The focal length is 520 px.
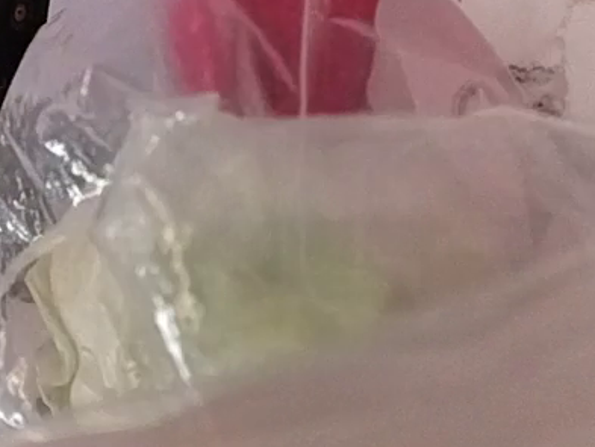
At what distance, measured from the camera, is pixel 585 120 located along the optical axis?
95 mm

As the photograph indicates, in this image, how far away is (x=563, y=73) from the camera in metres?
0.099

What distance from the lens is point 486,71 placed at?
0.361 ft

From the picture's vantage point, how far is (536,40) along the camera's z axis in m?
0.105

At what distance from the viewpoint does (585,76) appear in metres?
0.094

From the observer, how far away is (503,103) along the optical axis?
10.5 centimetres

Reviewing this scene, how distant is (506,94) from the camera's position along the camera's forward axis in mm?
108

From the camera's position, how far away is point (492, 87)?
10.8cm
